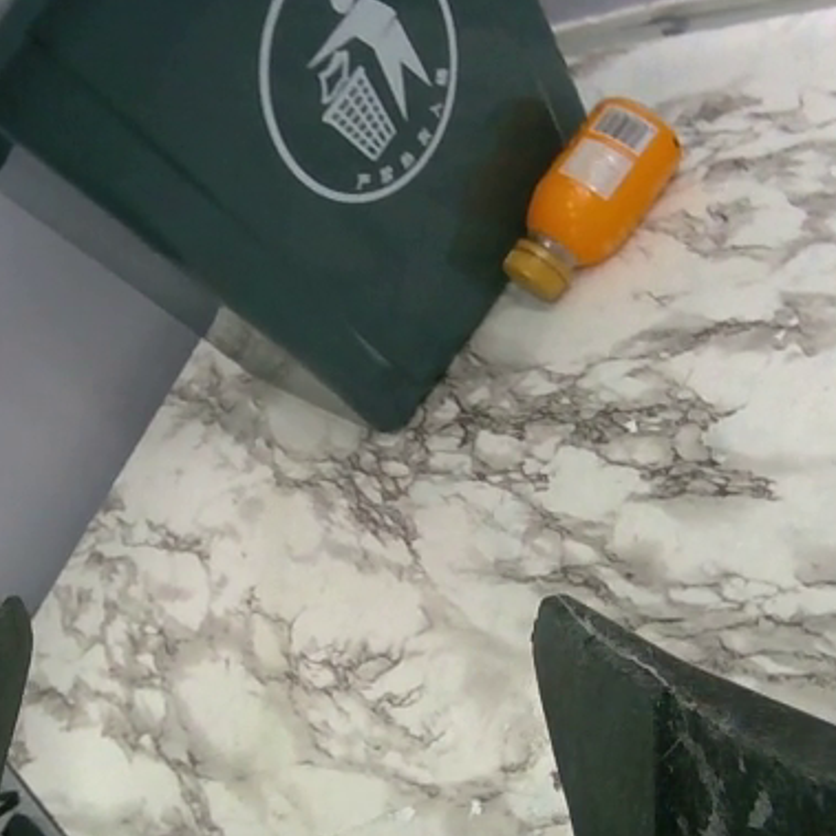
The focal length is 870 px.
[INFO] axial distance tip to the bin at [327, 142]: 360 millimetres.
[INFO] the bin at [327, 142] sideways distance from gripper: Right 16 millimetres.
